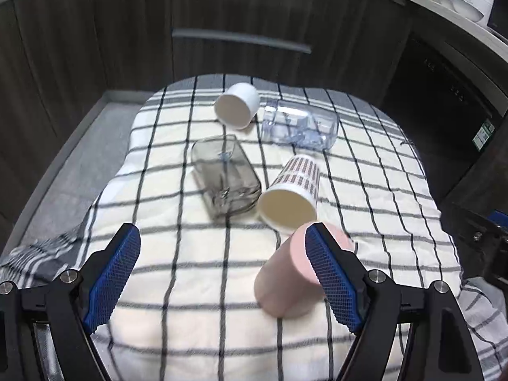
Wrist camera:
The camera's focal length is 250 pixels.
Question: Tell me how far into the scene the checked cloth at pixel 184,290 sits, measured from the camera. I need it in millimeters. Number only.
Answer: 242

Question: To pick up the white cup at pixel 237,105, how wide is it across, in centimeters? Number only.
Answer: 6.3

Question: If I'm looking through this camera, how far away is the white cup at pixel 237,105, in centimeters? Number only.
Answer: 39.6

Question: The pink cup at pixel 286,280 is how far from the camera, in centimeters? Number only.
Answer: 18.0

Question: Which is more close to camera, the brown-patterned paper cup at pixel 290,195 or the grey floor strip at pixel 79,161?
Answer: brown-patterned paper cup

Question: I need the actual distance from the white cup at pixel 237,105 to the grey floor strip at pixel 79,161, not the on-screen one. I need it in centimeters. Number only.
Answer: 89.7

